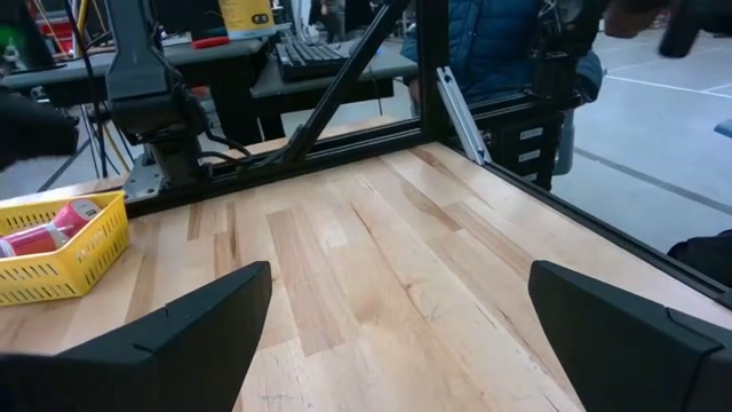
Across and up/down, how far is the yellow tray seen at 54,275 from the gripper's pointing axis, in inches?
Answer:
11.2 in left, 4.2 in down
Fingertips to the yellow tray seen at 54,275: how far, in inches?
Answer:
about 13.9 in
